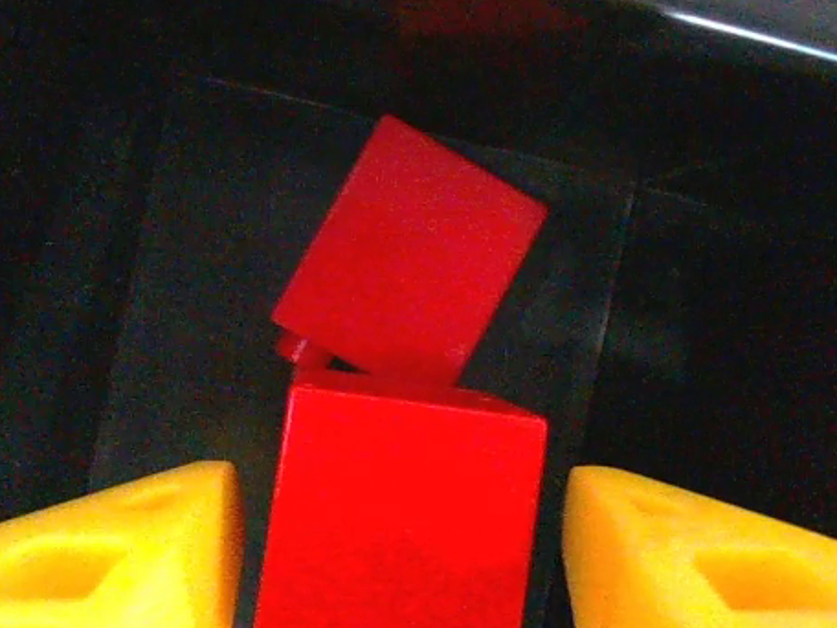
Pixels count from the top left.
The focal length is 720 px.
forward TCP travel left to the tilted brick @ <410, 256>: 35 mm
fingertip-to-red brick @ <397, 559> distance: 17 mm
Wrist camera up/down from the gripper axis toward the tilted brick @ <410, 256>: Up
